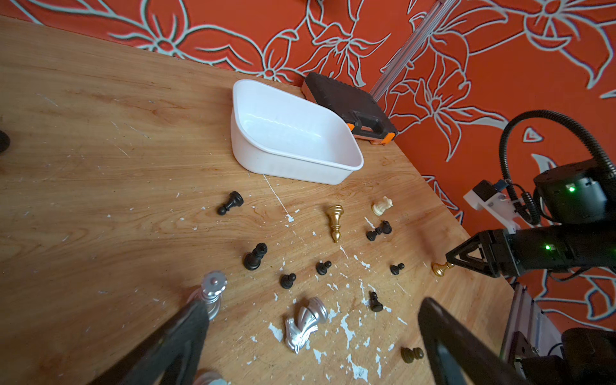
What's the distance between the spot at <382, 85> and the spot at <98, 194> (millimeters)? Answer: 870
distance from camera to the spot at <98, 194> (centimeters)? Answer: 22.2
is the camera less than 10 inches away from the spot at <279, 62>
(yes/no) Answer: no
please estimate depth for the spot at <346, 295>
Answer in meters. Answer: 0.300
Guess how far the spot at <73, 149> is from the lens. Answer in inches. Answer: 9.2
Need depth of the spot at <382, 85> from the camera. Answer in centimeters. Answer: 83.3
